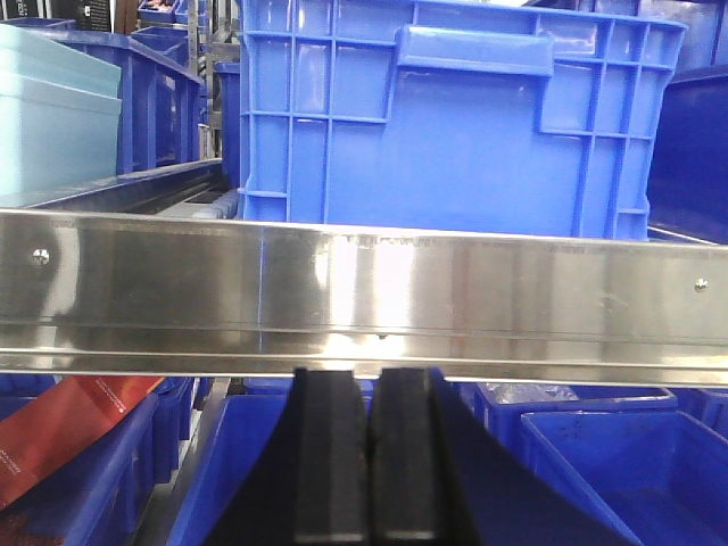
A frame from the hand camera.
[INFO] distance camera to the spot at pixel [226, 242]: 33.2 centimeters
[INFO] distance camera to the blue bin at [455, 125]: 39.5 centimeters
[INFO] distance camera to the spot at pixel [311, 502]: 7.6 centimeters
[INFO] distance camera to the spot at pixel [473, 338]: 36.4 centimeters
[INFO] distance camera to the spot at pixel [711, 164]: 56.1 centimeters
